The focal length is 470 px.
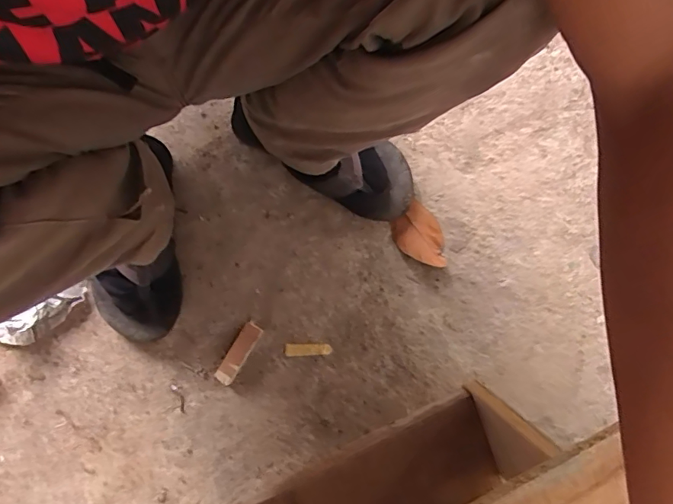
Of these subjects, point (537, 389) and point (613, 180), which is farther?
point (537, 389)

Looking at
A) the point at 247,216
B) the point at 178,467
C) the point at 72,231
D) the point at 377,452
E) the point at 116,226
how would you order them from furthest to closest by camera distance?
the point at 247,216 → the point at 178,467 → the point at 377,452 → the point at 116,226 → the point at 72,231

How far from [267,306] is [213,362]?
3.88 inches

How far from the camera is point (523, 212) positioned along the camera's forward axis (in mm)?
657

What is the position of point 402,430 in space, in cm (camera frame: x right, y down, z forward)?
(6.5, 17.5, 46.6)

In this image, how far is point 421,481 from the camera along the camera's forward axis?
1.560ft

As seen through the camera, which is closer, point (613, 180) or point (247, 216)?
point (613, 180)

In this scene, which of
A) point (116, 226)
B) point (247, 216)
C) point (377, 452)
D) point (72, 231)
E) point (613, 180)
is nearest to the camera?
point (613, 180)

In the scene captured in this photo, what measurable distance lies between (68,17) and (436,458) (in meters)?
0.467

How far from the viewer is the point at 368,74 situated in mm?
307

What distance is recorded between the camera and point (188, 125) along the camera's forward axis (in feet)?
2.222

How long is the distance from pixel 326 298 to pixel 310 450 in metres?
0.187

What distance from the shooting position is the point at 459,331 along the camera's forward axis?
0.622m

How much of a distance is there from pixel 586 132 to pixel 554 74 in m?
0.099

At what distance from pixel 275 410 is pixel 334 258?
0.683 ft

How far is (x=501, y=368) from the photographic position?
0.603 metres

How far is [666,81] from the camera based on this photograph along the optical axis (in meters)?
0.207

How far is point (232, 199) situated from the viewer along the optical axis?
25.48 inches

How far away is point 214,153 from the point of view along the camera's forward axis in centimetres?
66.6

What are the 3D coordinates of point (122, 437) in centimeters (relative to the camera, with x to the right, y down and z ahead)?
(-26.2, 22.7, 57.2)

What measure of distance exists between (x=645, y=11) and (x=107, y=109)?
38.4 centimetres

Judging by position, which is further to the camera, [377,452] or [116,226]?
[377,452]

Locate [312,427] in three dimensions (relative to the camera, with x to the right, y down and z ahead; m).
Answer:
(-0.030, 0.215, 0.580)
